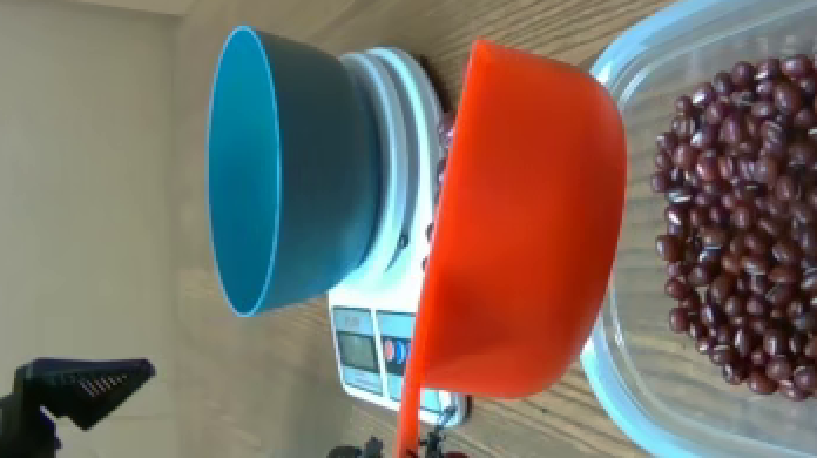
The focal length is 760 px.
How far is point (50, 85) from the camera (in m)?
1.081
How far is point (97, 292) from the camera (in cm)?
114.3
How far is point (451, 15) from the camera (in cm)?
42.8
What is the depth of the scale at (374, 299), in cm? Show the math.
Real size ≈ 22.0 cm
Opposite edges: (373, 403), (394, 49)
Size in the image = √((394 - 373)² + (403 - 49)²) = 355 px
Depth = focal length × real size / size in the image = 760 × 22.0 / 355 = 47.1 cm
